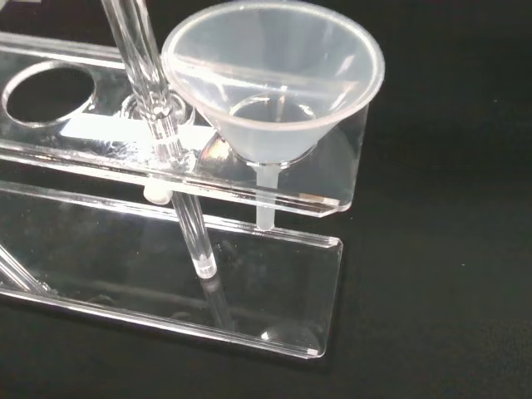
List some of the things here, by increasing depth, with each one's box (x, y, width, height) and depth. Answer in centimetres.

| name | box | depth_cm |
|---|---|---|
| clear glass tube | [102, 0, 114, 278] | 20.6 |
| translucent plastic funnel | [162, 1, 222, 163] | 24.0 |
| clear glass tube | [0, 244, 50, 50] | 40.0 |

